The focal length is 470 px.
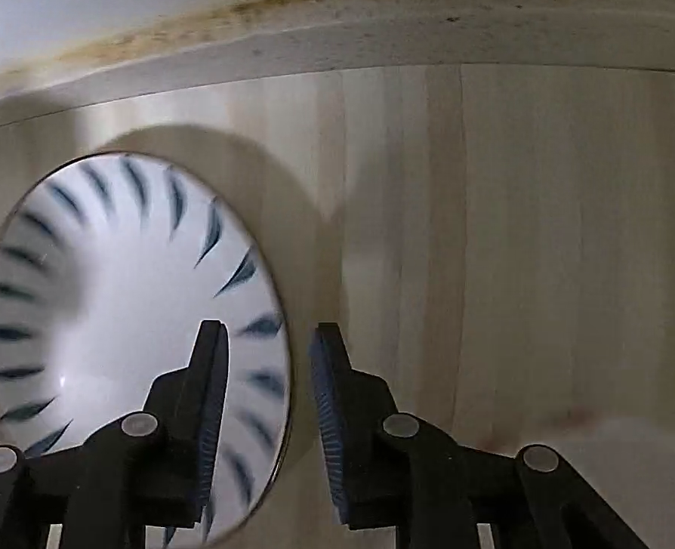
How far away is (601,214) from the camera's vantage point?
0.148 m

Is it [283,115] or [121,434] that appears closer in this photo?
[121,434]

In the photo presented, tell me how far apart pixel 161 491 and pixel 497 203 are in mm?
138

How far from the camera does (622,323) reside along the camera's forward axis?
14.5 centimetres

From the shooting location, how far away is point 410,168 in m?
0.166

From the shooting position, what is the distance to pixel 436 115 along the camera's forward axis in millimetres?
163

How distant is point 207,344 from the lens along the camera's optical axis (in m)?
0.105

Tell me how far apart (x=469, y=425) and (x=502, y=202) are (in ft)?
0.262

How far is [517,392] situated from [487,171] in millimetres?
79

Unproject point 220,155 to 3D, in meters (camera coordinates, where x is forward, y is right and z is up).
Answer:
(0.186, -0.048, 0.049)

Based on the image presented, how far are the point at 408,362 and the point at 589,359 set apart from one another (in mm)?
67

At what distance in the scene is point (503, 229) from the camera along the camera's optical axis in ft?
0.517

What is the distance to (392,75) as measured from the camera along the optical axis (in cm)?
16.6

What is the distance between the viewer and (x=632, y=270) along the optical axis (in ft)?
0.474

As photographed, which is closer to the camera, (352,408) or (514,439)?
(352,408)

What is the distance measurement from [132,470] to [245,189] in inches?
5.36

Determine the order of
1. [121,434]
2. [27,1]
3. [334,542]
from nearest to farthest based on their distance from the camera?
[121,434] < [27,1] < [334,542]

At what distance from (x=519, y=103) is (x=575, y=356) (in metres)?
0.092

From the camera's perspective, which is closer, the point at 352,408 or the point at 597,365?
the point at 352,408

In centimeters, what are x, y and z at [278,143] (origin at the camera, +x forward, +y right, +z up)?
(17.9, -2.3, 5.2)

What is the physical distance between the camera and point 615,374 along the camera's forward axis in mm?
146

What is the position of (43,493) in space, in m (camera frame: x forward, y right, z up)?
(0.059, -0.045, -0.037)

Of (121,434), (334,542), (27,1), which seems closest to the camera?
(121,434)
